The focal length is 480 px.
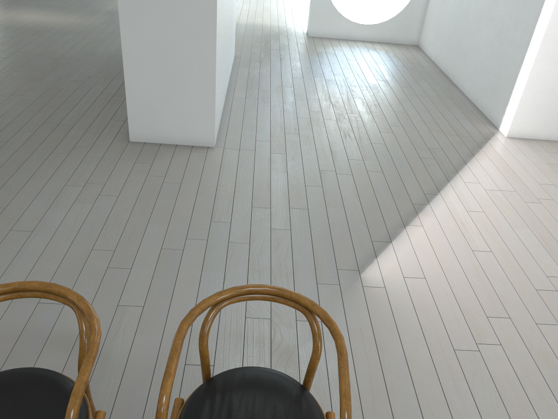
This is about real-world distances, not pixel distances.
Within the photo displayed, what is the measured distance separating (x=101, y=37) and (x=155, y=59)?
3.38 meters

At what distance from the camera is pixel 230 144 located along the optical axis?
4.12 metres

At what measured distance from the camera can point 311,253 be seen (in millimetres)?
2959

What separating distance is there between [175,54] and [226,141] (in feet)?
2.81

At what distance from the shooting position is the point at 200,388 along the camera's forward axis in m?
1.56

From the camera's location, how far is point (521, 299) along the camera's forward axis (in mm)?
2772

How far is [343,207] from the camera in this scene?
3.43 meters

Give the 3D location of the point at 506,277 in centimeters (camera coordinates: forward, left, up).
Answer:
(293, -138, -50)

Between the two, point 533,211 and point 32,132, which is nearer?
point 533,211

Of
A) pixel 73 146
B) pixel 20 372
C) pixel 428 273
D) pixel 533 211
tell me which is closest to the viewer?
pixel 20 372

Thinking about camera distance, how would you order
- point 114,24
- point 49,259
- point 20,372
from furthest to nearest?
point 114,24 → point 49,259 → point 20,372

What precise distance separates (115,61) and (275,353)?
14.9ft

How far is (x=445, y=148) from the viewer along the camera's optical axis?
14.6 ft

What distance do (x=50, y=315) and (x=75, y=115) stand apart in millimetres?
2474

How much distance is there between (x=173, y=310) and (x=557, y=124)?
416 cm

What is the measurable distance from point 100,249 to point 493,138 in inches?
148

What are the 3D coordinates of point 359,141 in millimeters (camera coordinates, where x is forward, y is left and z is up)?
(4396, -737, 486)

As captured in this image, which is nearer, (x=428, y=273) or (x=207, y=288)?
(x=207, y=288)

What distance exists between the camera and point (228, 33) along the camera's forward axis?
15.7 feet

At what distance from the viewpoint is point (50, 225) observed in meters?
2.98

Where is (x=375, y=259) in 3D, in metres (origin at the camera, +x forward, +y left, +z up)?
(2.96, -0.59, -0.40)

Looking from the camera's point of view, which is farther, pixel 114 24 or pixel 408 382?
pixel 114 24

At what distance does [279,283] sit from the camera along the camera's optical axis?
107 inches
